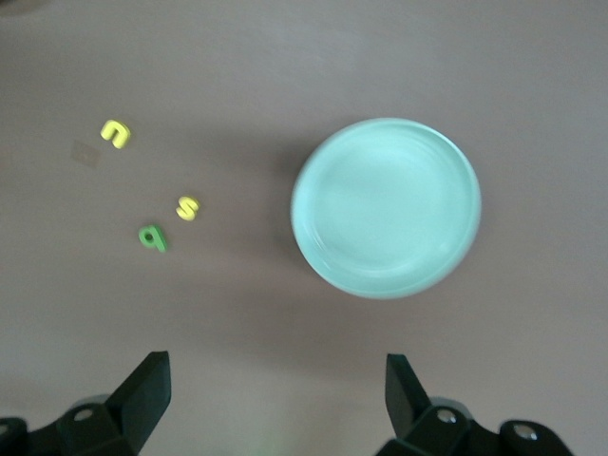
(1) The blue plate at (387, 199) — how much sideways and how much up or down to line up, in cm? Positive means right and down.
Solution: +10.3, -6.5
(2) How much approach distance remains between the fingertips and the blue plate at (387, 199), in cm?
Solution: 25.4
